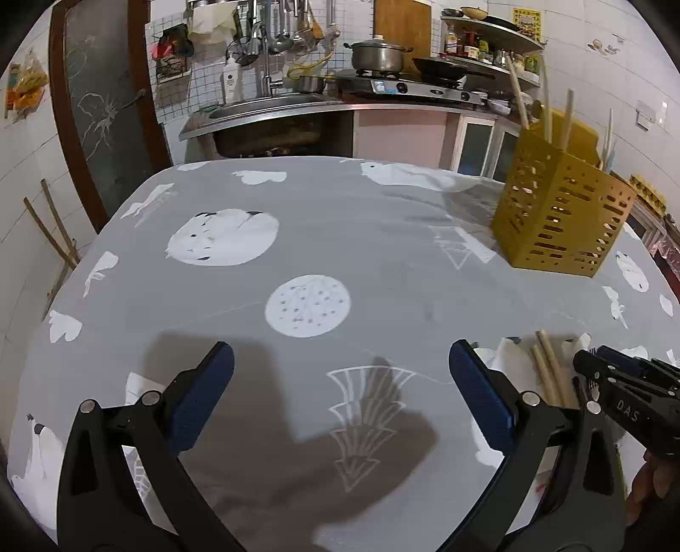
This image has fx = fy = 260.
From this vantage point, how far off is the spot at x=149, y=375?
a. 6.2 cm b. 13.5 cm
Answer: b
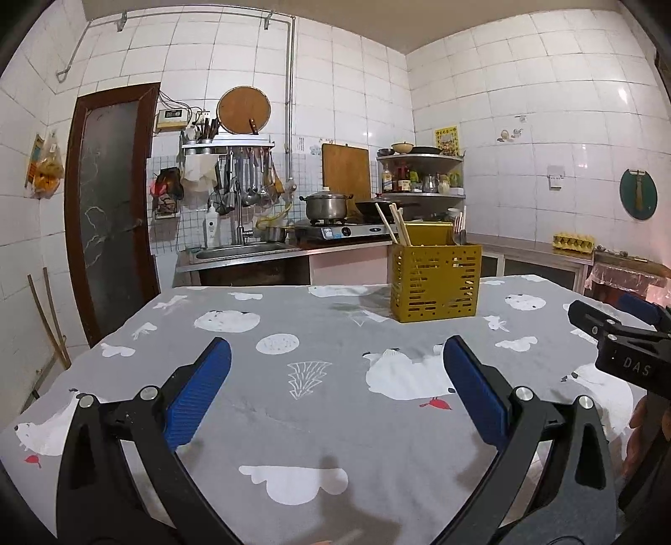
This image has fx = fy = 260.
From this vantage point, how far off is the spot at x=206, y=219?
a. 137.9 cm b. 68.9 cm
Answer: a
